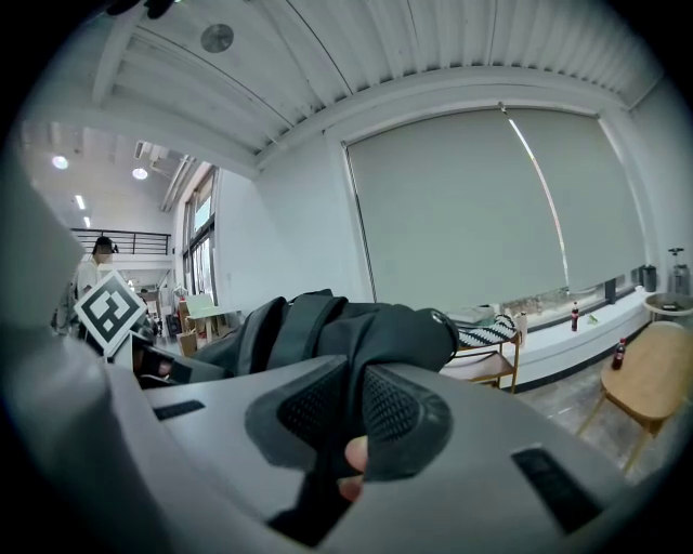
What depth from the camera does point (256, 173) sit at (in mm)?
1745

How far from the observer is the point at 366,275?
138.4 cm

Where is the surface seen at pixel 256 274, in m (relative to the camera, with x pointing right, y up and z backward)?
(-1.132, 0.036, -1.834)

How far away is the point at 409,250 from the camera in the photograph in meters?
1.293

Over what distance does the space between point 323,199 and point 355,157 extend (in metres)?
0.594

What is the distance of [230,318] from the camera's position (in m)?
2.137

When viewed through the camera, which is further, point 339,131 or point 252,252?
point 252,252

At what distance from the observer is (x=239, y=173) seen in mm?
1625

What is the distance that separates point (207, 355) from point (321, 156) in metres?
1.794

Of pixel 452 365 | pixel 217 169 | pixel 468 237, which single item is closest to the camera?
pixel 452 365

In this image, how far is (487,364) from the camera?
784mm

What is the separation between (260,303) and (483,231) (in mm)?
2350

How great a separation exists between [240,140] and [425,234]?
2299 millimetres

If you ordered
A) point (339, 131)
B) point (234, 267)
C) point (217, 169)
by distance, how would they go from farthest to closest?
1. point (217, 169)
2. point (234, 267)
3. point (339, 131)

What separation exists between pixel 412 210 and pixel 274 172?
1640 millimetres

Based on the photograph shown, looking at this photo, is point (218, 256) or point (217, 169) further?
point (217, 169)

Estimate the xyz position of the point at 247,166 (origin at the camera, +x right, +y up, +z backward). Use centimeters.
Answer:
(-124.3, 136.5, -158.0)

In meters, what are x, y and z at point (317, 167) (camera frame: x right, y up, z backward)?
(-0.305, 1.082, -1.410)

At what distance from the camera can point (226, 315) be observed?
2194 mm

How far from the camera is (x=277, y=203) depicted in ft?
5.392

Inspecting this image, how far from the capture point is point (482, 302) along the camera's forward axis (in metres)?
1.058

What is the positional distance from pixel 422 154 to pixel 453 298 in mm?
1268

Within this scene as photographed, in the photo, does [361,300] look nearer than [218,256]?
Yes
